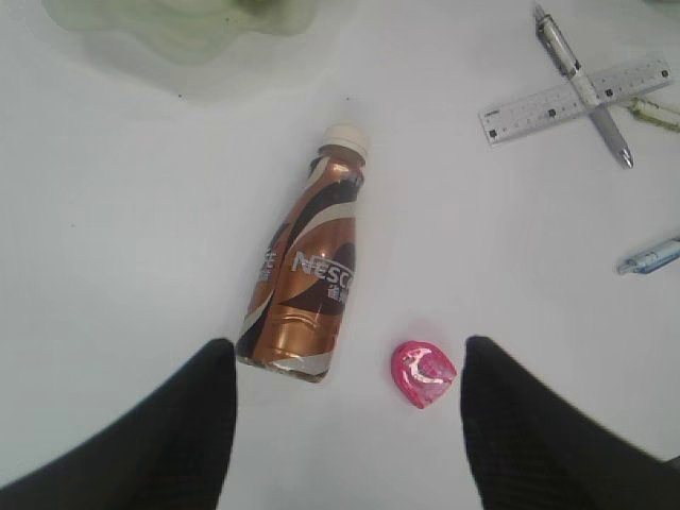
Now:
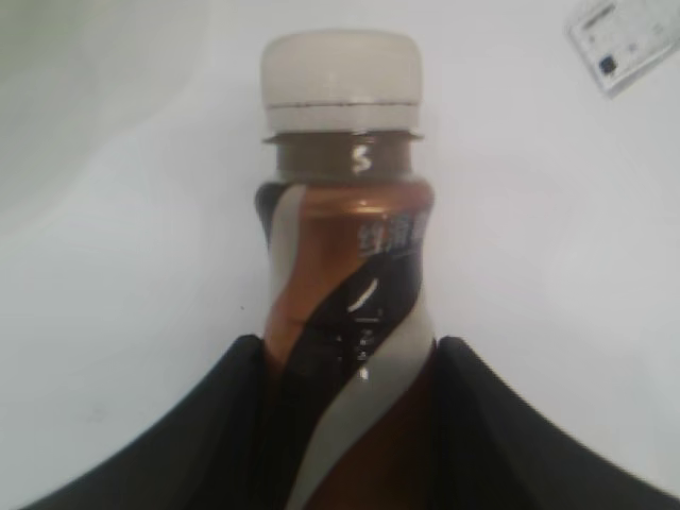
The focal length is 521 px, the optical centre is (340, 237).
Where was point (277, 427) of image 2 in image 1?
moved
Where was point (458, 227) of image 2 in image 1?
[413, 181]
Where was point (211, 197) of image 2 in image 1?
[307, 130]
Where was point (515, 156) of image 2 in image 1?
[446, 159]
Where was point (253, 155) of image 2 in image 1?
[331, 119]
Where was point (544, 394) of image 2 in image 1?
[435, 275]
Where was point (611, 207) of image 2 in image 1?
[484, 195]
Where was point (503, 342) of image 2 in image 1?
[421, 242]
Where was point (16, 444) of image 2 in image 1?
[174, 211]
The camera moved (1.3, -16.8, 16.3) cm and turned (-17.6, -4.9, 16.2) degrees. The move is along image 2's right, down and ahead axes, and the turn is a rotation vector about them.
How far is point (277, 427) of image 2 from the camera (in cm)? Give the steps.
In image 1: it moved, so can't triangulate
Depth ≈ 9.8 cm
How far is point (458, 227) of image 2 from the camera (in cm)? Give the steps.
In image 1: (413, 181)
Lens distortion: small
With the camera's turn undone = (413, 181) rotated by (17.6, 4.9, -16.2) degrees = (423, -20)
Parallax in y = -20 - 227 = -247 px
Pixels from centre = -20 - 237 = -257 px
Depth = (focal length × move down - pixels from centre × move ahead) / parallax = (521 × (-16.8) - (-257) × 16.3) / (-247) = (-8752.8 - (-4189.1)) / (-247) = -4563.7 / (-247) = 18.5 cm
